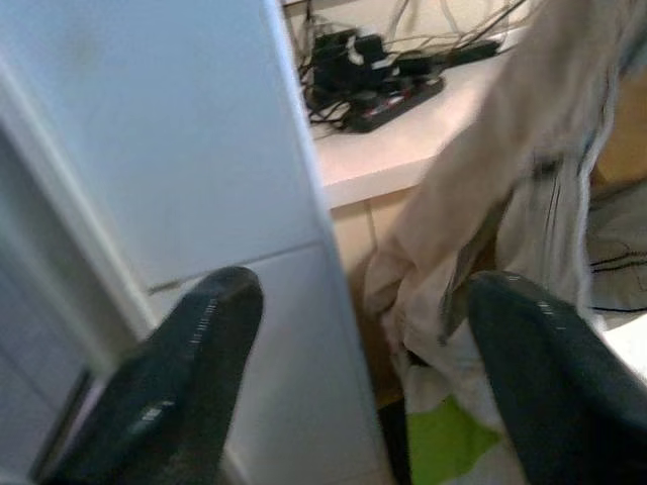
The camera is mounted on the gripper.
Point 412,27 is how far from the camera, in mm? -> roughly 851 mm
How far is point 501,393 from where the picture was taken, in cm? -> roughly 8.0 cm
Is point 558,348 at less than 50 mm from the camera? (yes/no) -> no
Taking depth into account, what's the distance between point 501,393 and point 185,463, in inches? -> roughly 2.3 in
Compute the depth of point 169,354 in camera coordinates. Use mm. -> roughly 64 mm
